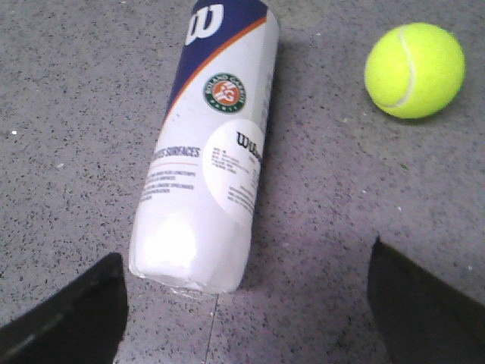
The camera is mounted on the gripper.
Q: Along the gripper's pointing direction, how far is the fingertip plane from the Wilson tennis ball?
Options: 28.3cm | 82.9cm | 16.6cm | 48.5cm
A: 16.6cm
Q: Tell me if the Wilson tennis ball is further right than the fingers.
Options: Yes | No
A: Yes
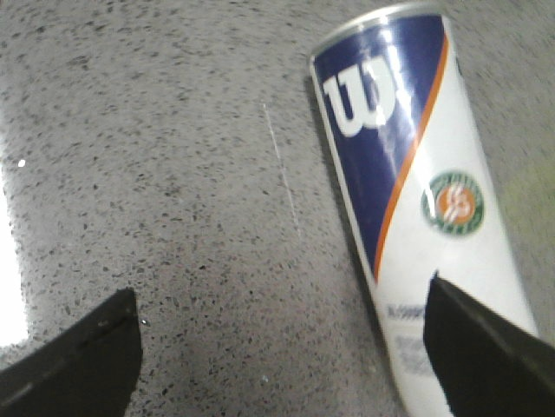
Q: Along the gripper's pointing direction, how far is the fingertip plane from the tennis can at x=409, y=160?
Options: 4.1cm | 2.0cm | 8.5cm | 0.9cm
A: 8.5cm
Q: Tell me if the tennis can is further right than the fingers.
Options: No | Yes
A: Yes
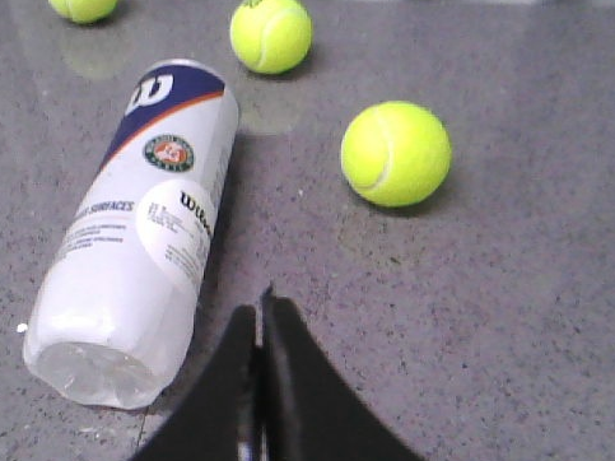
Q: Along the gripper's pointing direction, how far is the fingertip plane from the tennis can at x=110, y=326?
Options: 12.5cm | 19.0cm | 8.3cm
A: 12.5cm
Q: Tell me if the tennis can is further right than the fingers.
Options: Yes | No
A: No
